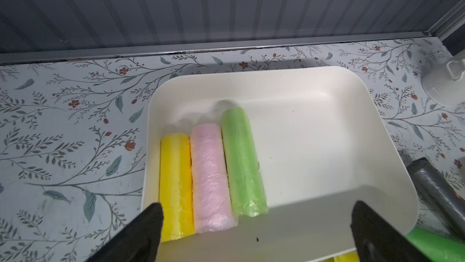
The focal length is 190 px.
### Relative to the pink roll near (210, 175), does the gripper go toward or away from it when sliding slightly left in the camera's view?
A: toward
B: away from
A

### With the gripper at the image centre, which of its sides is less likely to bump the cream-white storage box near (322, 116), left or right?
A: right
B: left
B

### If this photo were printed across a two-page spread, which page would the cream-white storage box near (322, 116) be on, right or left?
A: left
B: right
B

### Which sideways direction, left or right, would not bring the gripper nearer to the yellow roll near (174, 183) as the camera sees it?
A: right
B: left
A

